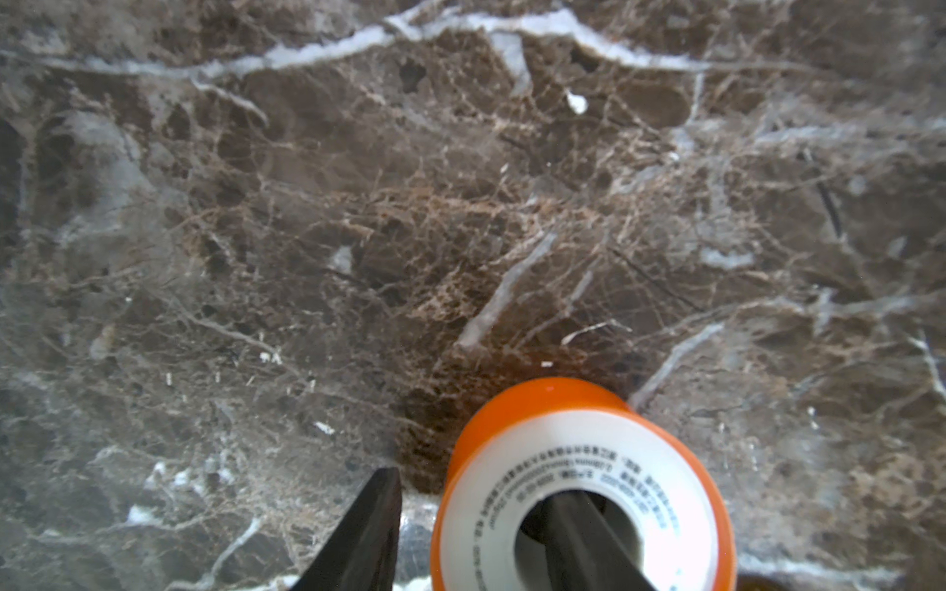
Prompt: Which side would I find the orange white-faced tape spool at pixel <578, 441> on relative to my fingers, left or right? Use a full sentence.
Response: Relative to my fingers, the orange white-faced tape spool at pixel <578, 441> is on my right.

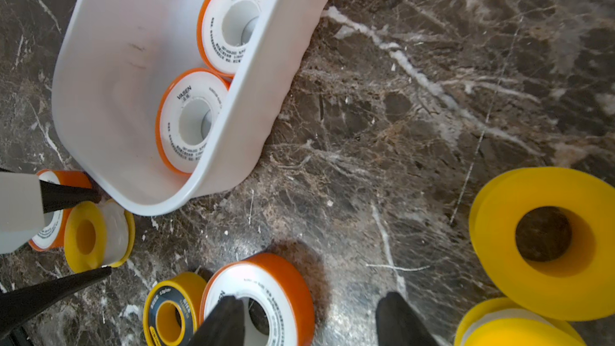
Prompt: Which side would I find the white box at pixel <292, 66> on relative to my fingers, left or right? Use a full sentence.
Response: Relative to my fingers, the white box at pixel <292, 66> is on my left.

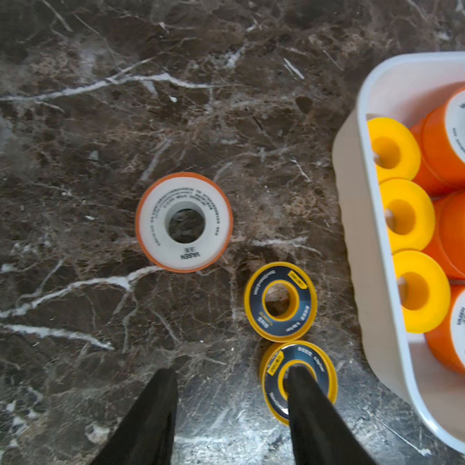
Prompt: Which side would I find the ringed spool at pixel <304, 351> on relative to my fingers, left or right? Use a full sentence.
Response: Relative to my fingers, the ringed spool at pixel <304, 351> is on my right.

